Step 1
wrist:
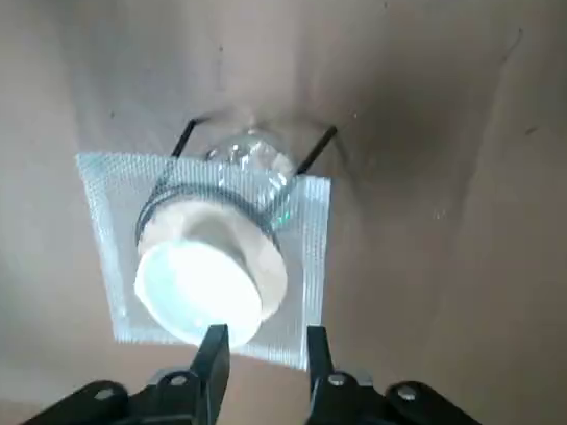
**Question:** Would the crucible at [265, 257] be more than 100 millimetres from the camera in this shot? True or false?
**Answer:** true

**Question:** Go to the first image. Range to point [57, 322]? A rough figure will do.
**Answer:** The camera is 471 millimetres from point [57, 322].

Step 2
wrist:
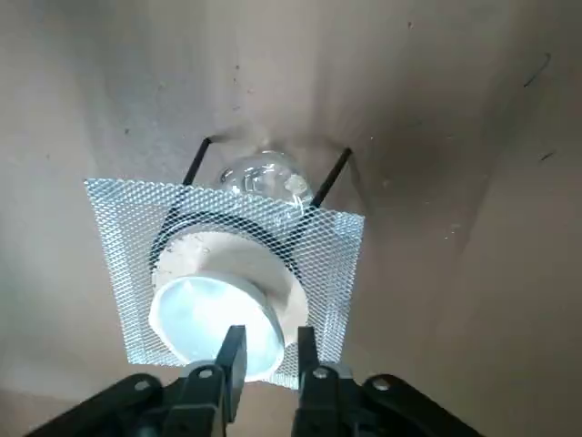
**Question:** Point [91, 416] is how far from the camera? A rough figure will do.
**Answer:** 89 millimetres from the camera.

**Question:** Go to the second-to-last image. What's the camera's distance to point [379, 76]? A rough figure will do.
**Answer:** Somewhere near 276 millimetres.

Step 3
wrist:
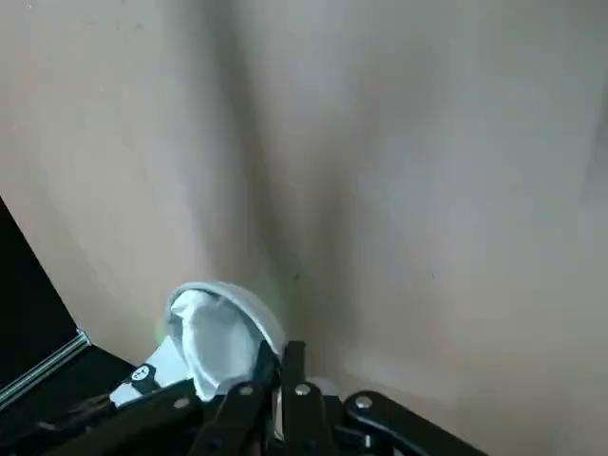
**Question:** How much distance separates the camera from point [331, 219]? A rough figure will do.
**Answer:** Point [331, 219] sits about 471 millimetres away.

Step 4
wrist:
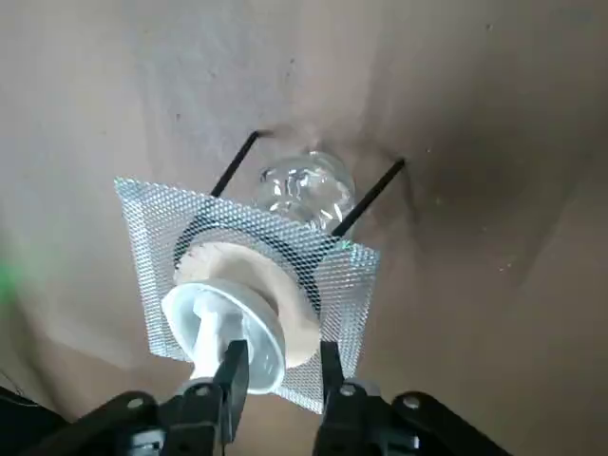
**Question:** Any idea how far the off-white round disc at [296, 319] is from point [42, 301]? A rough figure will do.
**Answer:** Straight line: 550 millimetres.

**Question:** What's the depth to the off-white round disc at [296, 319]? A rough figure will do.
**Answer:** The off-white round disc at [296, 319] sits about 162 millimetres away.

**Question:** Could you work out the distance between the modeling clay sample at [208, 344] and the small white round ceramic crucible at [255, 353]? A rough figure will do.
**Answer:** My estimate is 21 millimetres.

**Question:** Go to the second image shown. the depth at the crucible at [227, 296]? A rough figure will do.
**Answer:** Approximately 147 millimetres.

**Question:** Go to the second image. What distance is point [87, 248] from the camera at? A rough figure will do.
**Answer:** Around 357 millimetres.

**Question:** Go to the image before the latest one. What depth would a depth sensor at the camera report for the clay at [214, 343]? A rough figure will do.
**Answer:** 165 millimetres from the camera.

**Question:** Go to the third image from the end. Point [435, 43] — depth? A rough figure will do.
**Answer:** Its depth is about 220 millimetres.

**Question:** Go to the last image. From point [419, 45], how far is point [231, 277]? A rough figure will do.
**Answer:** Straight line: 170 millimetres.

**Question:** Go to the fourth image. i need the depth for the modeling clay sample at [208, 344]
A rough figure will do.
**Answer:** Approximately 150 millimetres.

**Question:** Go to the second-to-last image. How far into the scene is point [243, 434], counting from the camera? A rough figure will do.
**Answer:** Close to 85 millimetres.

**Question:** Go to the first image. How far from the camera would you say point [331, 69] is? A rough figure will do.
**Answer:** 279 millimetres from the camera.

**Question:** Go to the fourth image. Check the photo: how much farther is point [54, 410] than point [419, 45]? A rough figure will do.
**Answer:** Looks like 587 millimetres.

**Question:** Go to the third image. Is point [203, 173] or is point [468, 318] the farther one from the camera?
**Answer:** I'd go with point [203, 173].

